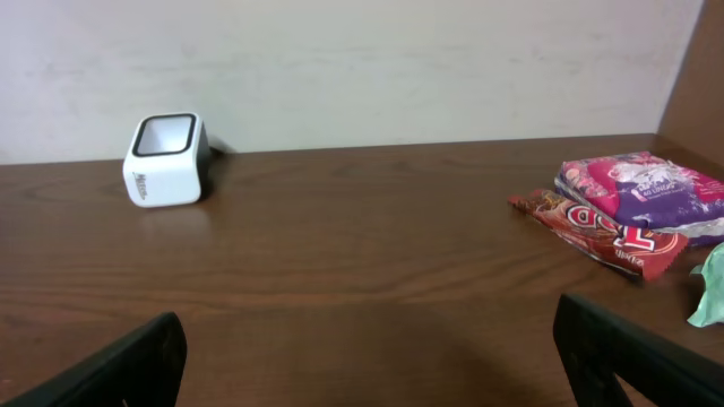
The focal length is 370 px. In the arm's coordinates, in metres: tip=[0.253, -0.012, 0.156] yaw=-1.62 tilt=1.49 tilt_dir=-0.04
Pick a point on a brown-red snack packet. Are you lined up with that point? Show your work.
Brown-red snack packet: at (635, 249)
Going straight down, the gripper lands: below the image
Offset right in the image ≈ 0.234 m
Offset up in the image ≈ 0.189 m
Image right, in the arm's axes = (cos(yaw), sin(yaw)) = (cos(-1.62), sin(-1.62)) = (-0.049, -0.999)
Image up, in the arm's axes = (-sin(yaw), cos(yaw)) = (0.999, -0.049)
Move = offset right × image right + offset up × image up = 0.234 × (-0.049, -0.999) + 0.189 × (0.999, -0.049) = (0.177, -0.243) m
New position = tip + move = (0.253, -0.012) + (0.177, -0.243) = (0.430, -0.255) m
Distance to move = √(0.177² + (-0.243)²) = 0.301 m
Lined up (within 0.02 m)? 0.301 ≥ 0.02, so no
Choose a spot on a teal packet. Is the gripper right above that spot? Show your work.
Teal packet: at (703, 321)
Going straight down, the gripper lands: below the image
Offset right in the image ≈ 0.268 m
Offset up in the image ≈ 0.141 m
Image right, in the arm's axes = (cos(yaw), sin(yaw)) = (cos(-1.62), sin(-1.62)) = (-0.049, -0.999)
Image up, in the arm's axes = (-sin(yaw), cos(yaw)) = (0.999, -0.049)
Move = offset right × image right + offset up × image up = 0.268 × (-0.049, -0.999) + 0.141 × (0.999, -0.049) = (0.128, -0.275) m
New position = tip + move = (0.253, -0.012) + (0.128, -0.275) = (0.381, -0.287) m
Distance to move = √(0.128² + (-0.275)²) = 0.303 m
Lined up (within 0.02 m)? 0.303 ≥ 0.02, so no
